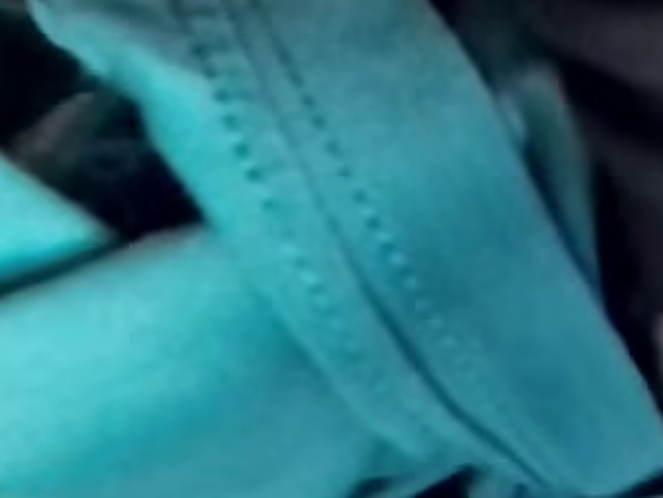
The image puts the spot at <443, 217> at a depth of 5.9 centimeters.
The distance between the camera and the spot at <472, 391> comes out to 6.4 centimeters.
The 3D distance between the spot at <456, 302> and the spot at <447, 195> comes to 1.0 centimeters.
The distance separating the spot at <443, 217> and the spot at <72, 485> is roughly 4.4 centimeters.
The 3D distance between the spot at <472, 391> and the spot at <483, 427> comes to 0.4 centimeters.
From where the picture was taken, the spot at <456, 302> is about 6.2 centimeters away.
